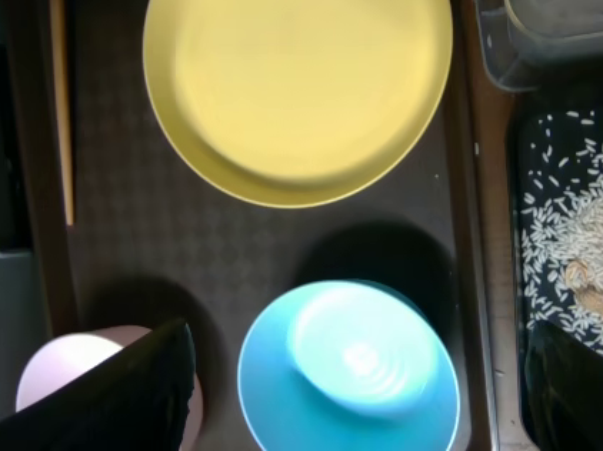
The side-to-side move that centers the gripper on the yellow plate at x=296, y=34 is 1.4 in to the left.
The yellow plate at x=296, y=34 has a depth from the camera of 11.0 in.
